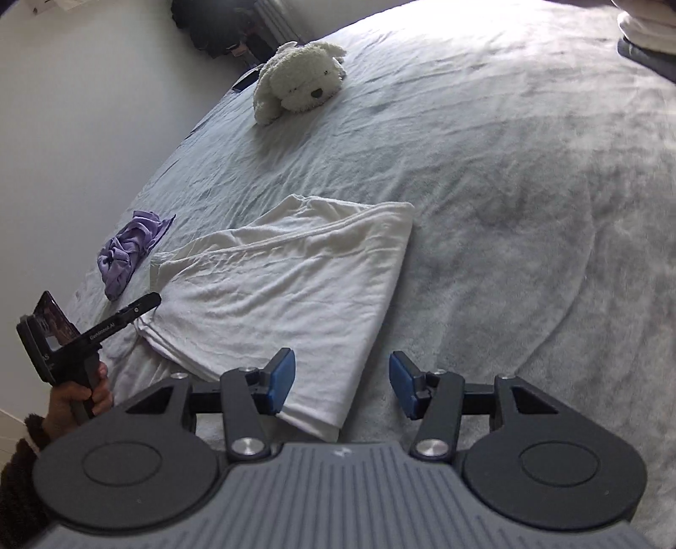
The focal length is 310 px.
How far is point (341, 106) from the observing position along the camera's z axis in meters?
0.437

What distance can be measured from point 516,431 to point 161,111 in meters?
2.377

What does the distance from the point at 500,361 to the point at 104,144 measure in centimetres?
213.0

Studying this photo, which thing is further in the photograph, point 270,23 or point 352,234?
point 270,23

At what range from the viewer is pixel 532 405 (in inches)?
2.63

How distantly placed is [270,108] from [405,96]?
12.38 inches

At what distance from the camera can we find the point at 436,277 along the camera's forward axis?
7.36 inches

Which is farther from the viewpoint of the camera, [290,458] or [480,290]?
[480,290]

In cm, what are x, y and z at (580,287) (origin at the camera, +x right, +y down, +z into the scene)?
(12.7, 0.4, 13.0)

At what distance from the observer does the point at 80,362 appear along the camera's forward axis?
0.273 meters

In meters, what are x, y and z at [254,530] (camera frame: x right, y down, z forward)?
(-0.013, 0.038, 0.035)

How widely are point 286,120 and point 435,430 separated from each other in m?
0.591

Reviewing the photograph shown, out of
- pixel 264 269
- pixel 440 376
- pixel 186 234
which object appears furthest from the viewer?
pixel 186 234

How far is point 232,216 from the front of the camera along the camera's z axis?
1.284 ft

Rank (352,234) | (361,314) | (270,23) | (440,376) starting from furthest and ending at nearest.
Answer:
1. (270,23)
2. (352,234)
3. (361,314)
4. (440,376)

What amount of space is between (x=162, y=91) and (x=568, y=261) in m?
2.445

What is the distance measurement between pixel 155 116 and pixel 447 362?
2.292 metres

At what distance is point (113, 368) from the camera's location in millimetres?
359

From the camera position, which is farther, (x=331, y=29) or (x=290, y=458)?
(x=331, y=29)

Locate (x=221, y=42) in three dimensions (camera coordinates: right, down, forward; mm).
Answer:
(-934, -1871, 1817)

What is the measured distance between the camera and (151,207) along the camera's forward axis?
2.465 feet

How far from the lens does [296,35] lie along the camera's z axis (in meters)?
1.944

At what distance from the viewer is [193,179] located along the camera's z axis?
0.633 meters
